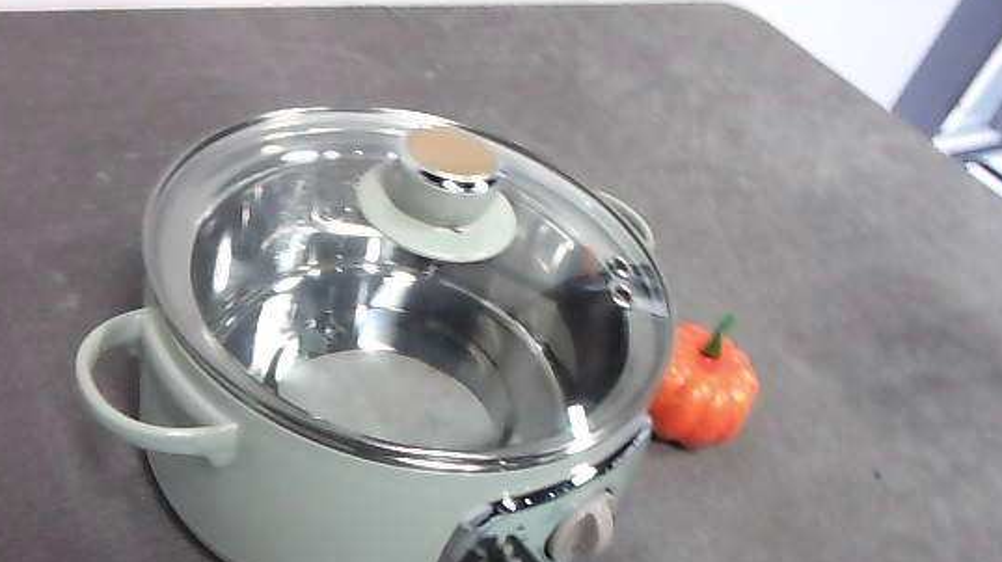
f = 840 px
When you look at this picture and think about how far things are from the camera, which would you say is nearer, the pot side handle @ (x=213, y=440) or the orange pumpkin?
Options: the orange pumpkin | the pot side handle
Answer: the pot side handle
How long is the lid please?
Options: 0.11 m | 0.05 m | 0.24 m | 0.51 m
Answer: 0.24 m
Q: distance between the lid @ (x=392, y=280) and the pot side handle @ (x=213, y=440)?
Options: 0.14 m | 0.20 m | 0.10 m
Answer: 0.20 m
